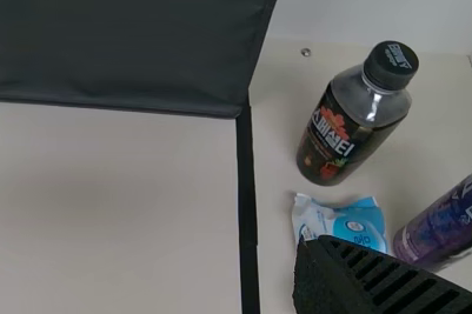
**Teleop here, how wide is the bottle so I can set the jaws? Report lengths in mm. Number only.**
75

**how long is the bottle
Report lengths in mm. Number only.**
160

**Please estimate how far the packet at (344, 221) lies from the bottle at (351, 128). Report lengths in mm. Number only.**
85

